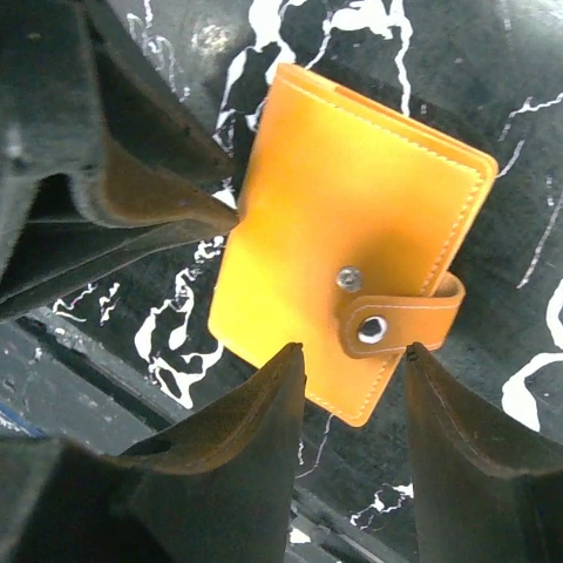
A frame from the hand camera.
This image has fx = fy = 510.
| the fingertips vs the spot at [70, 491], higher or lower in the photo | higher |
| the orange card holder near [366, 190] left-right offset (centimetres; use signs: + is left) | -0.5 |
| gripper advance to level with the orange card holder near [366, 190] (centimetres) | 4.0 |
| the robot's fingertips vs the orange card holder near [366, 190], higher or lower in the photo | lower |
